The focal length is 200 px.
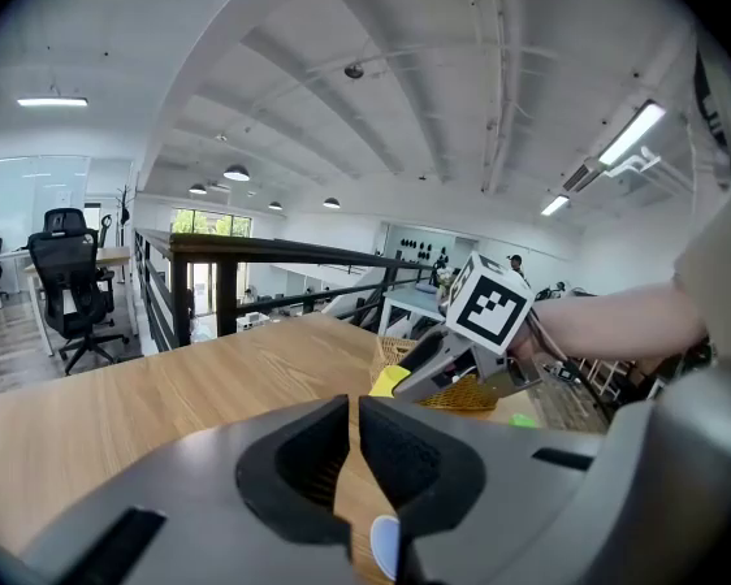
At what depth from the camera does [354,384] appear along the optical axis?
409 millimetres

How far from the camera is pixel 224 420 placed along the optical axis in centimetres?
22.8

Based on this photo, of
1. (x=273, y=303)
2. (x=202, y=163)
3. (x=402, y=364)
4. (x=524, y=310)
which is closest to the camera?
(x=524, y=310)

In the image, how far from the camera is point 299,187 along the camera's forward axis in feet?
21.635

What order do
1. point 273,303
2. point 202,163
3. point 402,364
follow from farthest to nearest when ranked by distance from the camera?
point 202,163 > point 273,303 > point 402,364

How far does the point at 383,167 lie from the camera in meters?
5.282

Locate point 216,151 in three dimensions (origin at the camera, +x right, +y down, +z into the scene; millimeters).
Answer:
(-3908, -3885, 3792)

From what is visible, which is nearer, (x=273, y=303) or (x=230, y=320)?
(x=230, y=320)

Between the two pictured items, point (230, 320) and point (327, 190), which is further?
point (327, 190)

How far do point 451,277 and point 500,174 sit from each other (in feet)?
12.917

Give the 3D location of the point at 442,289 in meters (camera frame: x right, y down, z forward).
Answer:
(0.686, -0.031, 1.692)

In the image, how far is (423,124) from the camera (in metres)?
2.930

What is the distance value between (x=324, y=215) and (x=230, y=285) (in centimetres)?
672.8

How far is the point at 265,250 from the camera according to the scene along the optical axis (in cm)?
62.0

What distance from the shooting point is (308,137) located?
13.189 ft

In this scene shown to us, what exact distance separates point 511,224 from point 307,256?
19.474 feet

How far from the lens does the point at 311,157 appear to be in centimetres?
489.8

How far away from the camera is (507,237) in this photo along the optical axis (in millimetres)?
4702

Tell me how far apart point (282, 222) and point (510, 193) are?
7.398m

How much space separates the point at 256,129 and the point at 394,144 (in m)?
3.202

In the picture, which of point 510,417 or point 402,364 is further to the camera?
point 510,417

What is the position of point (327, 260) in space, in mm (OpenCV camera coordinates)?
(-187, -158, 946)
